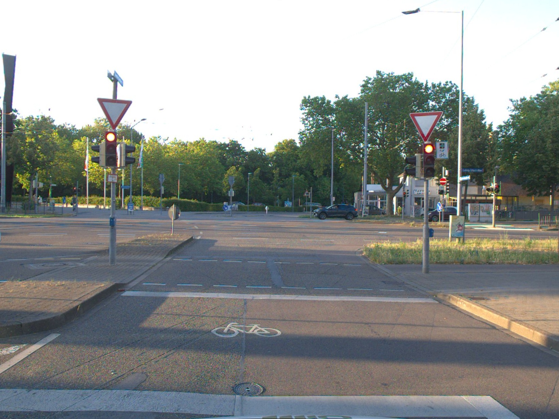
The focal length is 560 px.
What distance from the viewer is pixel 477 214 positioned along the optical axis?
4853cm

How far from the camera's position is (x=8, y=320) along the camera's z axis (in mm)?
6735

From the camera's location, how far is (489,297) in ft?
32.0

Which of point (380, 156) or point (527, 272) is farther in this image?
point (380, 156)

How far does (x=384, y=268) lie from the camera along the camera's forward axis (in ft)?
50.3

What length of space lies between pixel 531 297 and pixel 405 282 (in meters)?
3.41

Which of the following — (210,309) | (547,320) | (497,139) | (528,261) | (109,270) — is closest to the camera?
(547,320)

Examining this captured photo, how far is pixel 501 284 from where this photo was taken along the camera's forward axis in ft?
38.0

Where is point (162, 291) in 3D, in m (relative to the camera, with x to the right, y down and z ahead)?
(-2.12, 1.42, 10.23)

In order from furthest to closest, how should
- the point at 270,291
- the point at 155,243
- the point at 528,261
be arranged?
the point at 155,243, the point at 528,261, the point at 270,291

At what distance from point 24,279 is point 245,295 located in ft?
15.7

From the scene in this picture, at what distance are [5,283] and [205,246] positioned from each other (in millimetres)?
10751

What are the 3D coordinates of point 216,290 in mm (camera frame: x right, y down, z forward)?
(-1181, 1447, 10619)

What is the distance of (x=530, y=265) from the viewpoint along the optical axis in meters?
15.8

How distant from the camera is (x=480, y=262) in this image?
16561mm

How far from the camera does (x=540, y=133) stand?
203 feet

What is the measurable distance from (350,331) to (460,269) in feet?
27.6

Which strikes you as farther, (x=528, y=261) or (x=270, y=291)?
(x=528, y=261)

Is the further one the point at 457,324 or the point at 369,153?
the point at 369,153

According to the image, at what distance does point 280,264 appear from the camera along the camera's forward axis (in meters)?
15.4

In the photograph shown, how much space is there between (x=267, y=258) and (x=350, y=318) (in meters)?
8.65

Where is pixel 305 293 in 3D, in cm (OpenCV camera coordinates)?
(48, 150, 1060)

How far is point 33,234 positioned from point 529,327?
882 inches
